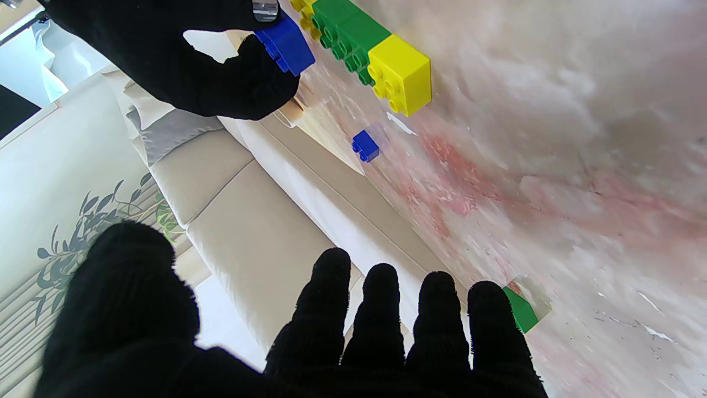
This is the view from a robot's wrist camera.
The surface at column 342, row 123 vs the surface at column 600, row 381: is the first one nearer the camera? Write 1 for yes and 0 for no. Answer: 0
Need the camera-distance difference: the surface at column 274, row 47 minus the surface at column 634, row 181. Give it in cm. Leave out the unit. Answer: 9.6
Of the surface at column 387, row 251 and the surface at column 563, row 111, which lies nearer to the camera? Answer: surface at column 563, row 111
Give an estimate of the distance between the surface at column 342, row 123 and the surface at column 401, row 286. Give it in cm. Leave out the unit. Answer: 29.9
I want to know how far the surface at column 401, row 286 is from the camera. Give it in cm. Leave out the unit. Answer: 53.7
